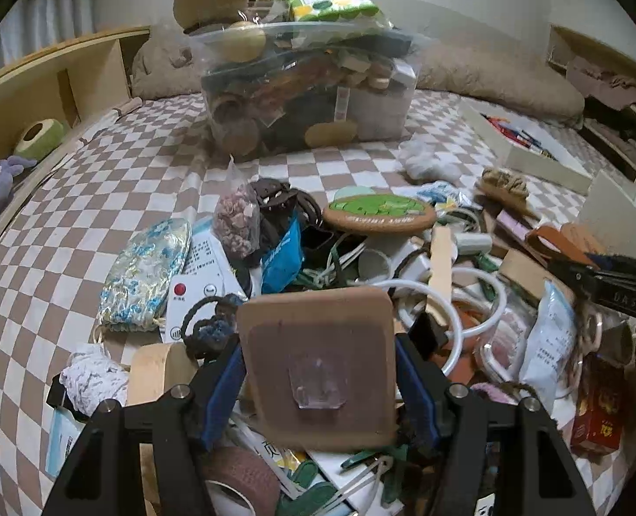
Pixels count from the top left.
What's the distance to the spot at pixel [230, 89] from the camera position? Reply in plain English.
Its depth is about 283 millimeters.
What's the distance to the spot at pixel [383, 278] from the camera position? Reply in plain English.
Its depth is about 187 millimeters.
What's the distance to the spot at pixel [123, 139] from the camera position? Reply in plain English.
Its depth is about 411 millimeters.
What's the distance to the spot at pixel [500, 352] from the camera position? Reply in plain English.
Its depth is about 139 millimeters.
